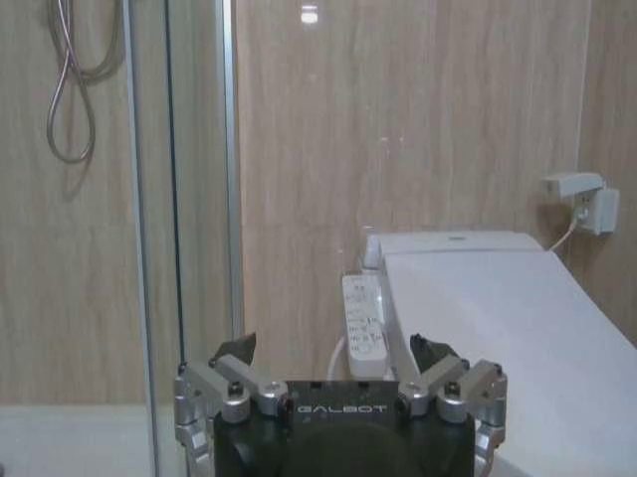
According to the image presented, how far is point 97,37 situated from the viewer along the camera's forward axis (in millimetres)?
979

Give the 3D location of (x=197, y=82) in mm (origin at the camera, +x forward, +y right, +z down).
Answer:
(831, -320, -310)

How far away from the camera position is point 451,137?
1016mm

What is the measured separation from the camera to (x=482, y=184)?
1.029 m

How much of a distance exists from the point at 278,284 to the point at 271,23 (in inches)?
23.85

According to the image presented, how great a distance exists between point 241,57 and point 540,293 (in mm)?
919

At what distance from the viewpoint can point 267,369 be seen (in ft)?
3.318

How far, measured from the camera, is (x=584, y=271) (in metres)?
0.978

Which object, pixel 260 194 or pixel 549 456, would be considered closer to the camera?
pixel 549 456

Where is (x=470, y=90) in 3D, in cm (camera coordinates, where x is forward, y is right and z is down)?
(100.7, 46.4, -35.8)

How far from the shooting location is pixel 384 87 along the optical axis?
1.002 meters

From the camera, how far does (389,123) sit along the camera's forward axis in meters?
1.009

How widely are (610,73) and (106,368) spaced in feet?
5.448

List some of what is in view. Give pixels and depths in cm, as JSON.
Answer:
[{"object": "lid", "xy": [497, 318], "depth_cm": 55.8}]

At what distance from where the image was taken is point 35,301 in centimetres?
100.1

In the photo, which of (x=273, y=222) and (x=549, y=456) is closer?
(x=549, y=456)

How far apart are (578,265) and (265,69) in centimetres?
107.4

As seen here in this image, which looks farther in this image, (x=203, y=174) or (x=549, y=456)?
(x=203, y=174)
